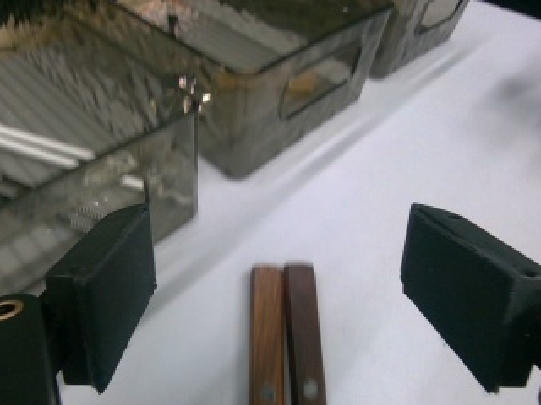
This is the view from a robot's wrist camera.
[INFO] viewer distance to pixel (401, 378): 17.3 cm
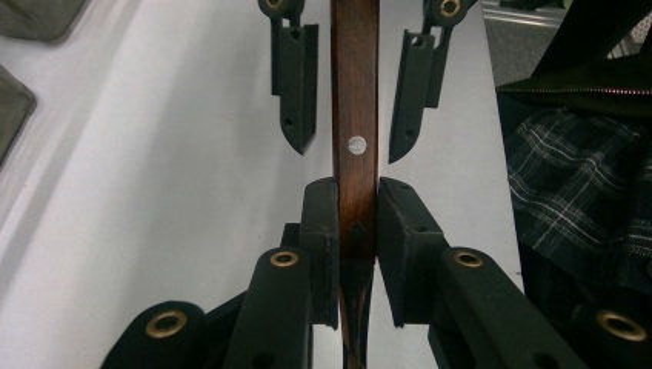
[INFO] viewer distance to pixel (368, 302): 9.3 cm
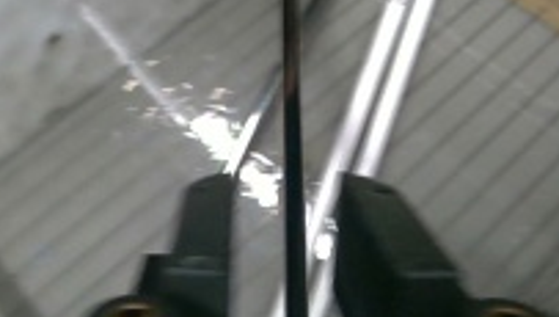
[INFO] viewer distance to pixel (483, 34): 22.6 cm
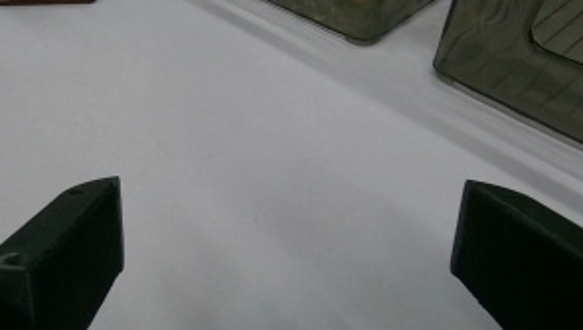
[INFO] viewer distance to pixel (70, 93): 20.7 cm
